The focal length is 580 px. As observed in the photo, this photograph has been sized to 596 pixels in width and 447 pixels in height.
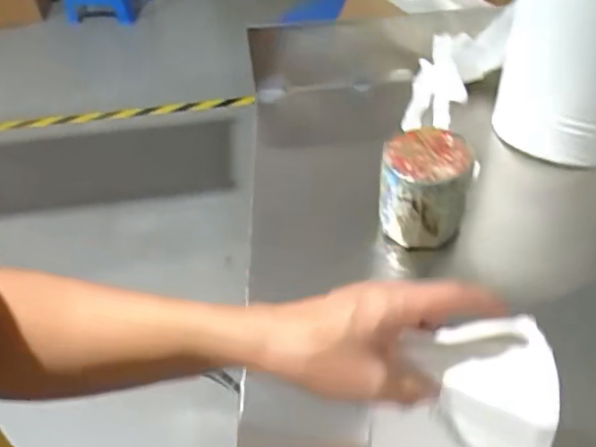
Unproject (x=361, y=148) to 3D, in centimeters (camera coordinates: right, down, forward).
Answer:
(9.3, -11.0, 84.7)

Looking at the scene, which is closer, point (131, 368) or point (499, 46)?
point (131, 368)

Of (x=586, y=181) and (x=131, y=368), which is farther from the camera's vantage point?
(x=586, y=181)

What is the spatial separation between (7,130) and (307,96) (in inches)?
82.52

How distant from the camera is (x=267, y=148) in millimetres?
853

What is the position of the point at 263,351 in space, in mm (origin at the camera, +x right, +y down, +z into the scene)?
(-20, 73, 328)

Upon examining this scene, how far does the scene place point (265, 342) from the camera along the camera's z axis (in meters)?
0.326

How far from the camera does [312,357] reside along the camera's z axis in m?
0.325

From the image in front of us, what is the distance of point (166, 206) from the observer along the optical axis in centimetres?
209.0

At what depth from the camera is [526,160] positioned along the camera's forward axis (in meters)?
0.671

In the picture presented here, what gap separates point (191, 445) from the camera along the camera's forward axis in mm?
1223

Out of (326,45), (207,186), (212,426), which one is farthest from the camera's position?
(207,186)

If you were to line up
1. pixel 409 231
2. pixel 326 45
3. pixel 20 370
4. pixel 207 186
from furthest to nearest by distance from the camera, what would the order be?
pixel 207 186 > pixel 326 45 > pixel 409 231 > pixel 20 370

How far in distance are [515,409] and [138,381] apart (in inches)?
9.05

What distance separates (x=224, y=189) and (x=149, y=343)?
1.923 m

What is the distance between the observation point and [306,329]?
0.328m

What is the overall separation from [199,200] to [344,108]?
131.9 cm

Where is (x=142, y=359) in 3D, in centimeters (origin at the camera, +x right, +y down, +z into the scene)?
(-9.3, 8.2, 34.6)

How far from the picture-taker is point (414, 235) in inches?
22.41

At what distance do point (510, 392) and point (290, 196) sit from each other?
2.095ft

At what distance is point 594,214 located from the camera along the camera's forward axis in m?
0.733

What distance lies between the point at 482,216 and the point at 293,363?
0.469 m
